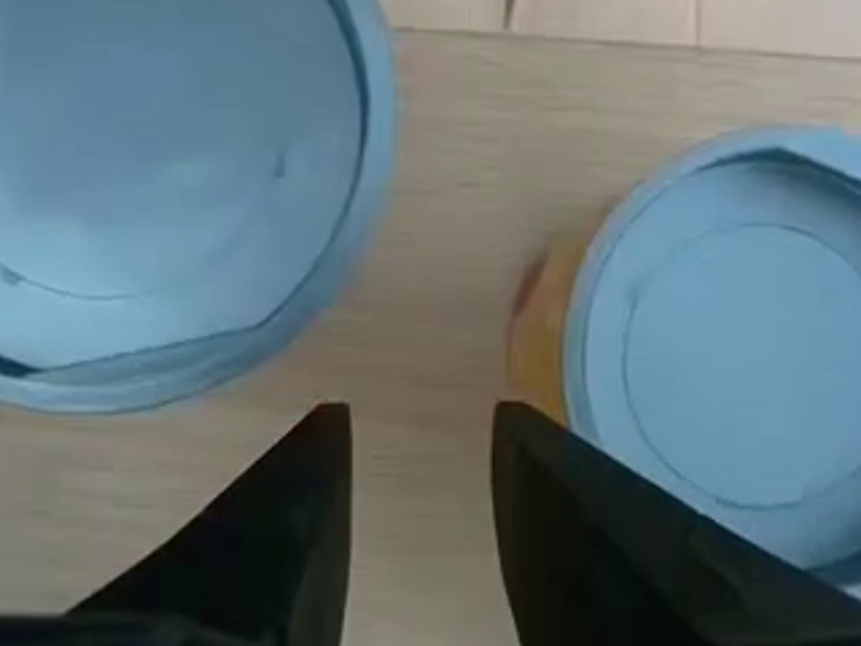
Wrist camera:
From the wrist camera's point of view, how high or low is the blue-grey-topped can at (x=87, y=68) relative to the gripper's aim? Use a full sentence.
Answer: Aligning the fingers with the blue-grey-topped can at (x=87, y=68), as seen in the wrist camera, takes a vertical move of 0.045 m up.
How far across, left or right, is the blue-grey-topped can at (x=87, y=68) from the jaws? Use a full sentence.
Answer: To line the gripper up with the blue-grey-topped can at (x=87, y=68), it needs to move 0.038 m left.
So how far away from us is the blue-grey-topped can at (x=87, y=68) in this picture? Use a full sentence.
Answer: The estimated depth of the blue-grey-topped can at (x=87, y=68) from the camera is 0.096 m.
